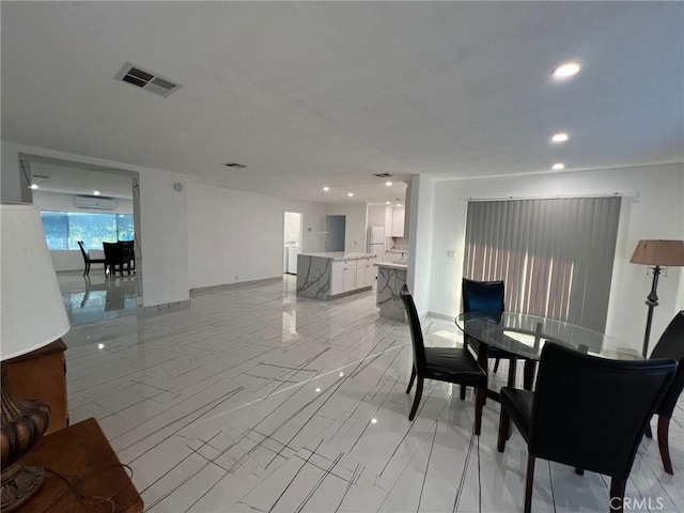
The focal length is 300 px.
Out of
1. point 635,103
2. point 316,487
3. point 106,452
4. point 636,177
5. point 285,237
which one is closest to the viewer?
point 106,452

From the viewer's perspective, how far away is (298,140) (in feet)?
9.99

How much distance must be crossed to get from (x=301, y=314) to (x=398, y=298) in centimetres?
168

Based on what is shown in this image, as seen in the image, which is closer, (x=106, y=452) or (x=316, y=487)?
(x=106, y=452)

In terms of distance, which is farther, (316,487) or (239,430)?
(239,430)

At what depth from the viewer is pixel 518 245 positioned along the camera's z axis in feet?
14.2

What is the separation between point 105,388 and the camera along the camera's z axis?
2635 mm

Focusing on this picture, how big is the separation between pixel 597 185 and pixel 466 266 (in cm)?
194

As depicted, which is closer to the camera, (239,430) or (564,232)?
(239,430)

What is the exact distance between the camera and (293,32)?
1.41m

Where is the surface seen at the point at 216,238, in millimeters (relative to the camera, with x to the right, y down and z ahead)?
(-2853, -401, 6742)

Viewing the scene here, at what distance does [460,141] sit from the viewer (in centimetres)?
292

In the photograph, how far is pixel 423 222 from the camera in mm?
4824

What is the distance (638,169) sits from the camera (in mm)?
3543

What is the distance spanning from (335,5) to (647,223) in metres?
4.34

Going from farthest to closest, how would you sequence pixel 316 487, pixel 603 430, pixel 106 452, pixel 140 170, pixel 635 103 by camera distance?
pixel 140 170 > pixel 635 103 > pixel 316 487 > pixel 603 430 > pixel 106 452

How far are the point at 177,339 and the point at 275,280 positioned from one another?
4.44 m

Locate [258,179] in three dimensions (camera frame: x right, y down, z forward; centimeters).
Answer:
(-154, -142, 545)

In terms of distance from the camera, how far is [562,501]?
1.67 meters

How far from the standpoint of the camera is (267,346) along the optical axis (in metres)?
3.65

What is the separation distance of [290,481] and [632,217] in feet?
15.0

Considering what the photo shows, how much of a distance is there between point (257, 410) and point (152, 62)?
2.48 m

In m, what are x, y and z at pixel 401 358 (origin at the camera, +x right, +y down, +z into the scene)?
(0.69, 1.20, 3.48)
